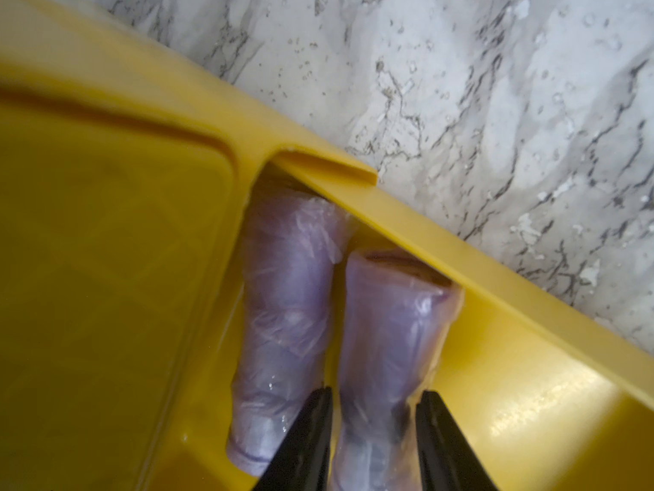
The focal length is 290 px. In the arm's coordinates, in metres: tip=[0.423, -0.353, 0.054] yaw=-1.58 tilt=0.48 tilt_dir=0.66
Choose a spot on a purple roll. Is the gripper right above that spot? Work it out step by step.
Purple roll: pixel (296, 232)
Where the gripper would land: (370, 402)
Gap right in the image ≈ -0.022 m
Gap up in the image ≈ 0.052 m
Image right, in the arm's axes = (cos(yaw), sin(yaw)) = (cos(-1.58), sin(-1.58)) = (-0.009, -1.000)
Image up, in the arm's axes = (-sin(yaw), cos(yaw)) = (1.000, -0.009)
Move = gap right × image right + gap up × image up = -0.022 × (-0.009, -1.000) + 0.052 × (1.000, -0.009) = (0.052, 0.022) m
Target = tip + move = (0.423, -0.353) + (0.052, 0.022) = (0.475, -0.331) m
Distance to move = √(0.052² + 0.022²) = 0.056 m
Lined up (within 0.02 m)? 0.056 ≥ 0.02, so no
